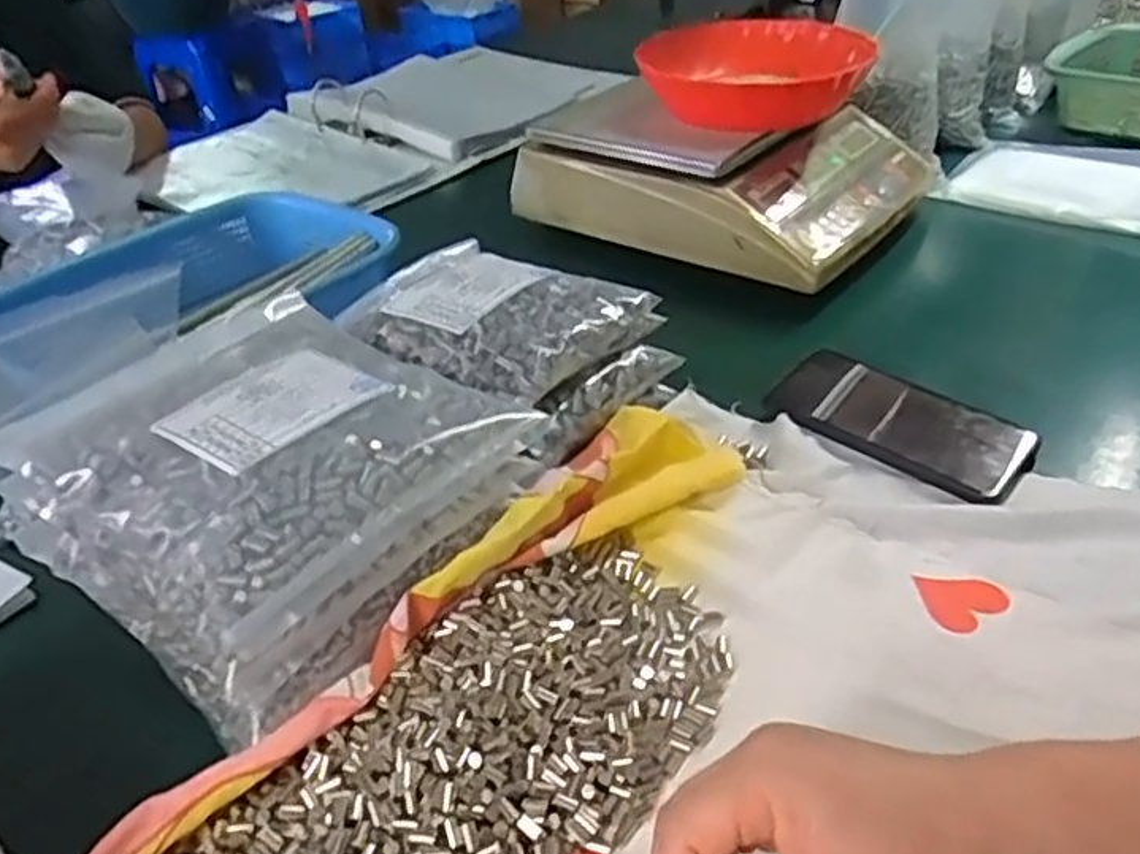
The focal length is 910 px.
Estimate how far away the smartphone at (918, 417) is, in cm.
59.5
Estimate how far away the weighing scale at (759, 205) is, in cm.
88.8
